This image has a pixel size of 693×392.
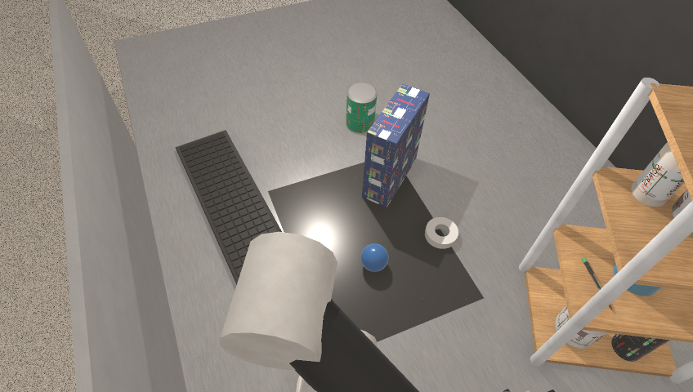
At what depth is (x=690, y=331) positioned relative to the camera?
0.715 metres

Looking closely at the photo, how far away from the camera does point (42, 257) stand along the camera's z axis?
1.650 meters

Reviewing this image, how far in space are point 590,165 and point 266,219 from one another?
0.631 meters

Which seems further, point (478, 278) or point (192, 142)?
point (192, 142)

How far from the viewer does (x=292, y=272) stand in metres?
0.486

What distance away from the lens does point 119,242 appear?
3.391 feet

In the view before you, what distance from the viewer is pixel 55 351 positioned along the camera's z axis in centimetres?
145.1

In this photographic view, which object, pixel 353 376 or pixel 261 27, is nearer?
pixel 353 376

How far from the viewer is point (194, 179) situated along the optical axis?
3.523 ft

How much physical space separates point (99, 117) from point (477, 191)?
1.013m

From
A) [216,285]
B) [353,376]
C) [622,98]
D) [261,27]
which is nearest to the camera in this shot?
[353,376]

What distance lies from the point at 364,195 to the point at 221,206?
323mm

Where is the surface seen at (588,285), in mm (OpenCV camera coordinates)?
(397, 147, 759)

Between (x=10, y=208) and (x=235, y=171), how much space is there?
4.068 feet

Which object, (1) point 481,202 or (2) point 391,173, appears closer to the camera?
(2) point 391,173

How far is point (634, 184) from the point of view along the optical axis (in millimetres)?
672

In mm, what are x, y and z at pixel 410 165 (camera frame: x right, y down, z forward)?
(154, -74, 1110)

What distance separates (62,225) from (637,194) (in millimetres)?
1831

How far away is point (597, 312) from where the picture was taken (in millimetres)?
649

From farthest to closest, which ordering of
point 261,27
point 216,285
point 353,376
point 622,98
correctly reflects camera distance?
1. point 261,27
2. point 622,98
3. point 216,285
4. point 353,376

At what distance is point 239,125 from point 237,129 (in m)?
0.016

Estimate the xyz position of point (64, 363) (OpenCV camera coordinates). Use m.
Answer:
(-0.871, 0.517, 1.431)

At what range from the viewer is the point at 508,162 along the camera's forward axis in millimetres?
1146
